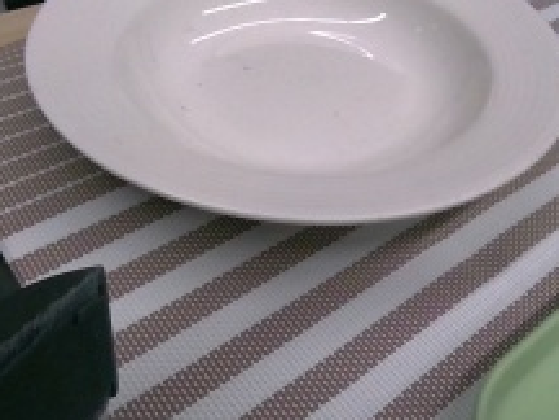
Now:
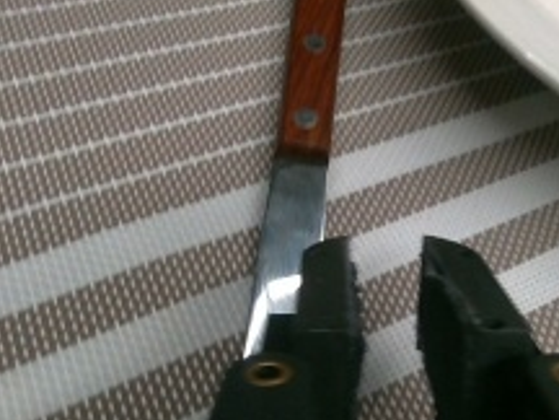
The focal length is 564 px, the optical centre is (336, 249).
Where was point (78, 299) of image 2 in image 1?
out of view
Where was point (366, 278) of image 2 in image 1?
hidden
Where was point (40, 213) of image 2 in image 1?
out of view
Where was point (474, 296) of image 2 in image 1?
on the gripper
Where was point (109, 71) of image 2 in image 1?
out of view
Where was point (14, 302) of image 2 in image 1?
out of view
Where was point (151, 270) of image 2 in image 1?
out of view
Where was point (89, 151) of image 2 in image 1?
out of view
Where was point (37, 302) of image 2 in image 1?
out of view
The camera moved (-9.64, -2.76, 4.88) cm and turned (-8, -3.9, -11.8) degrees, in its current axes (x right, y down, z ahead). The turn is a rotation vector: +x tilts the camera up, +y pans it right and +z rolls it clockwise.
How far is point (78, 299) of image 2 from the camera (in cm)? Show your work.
In image 1: out of view, so can't triangulate
Estimated depth ≈ 11.5 cm
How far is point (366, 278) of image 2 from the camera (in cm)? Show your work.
In image 1: hidden, so can't triangulate
Estimated depth ≈ 12.7 cm
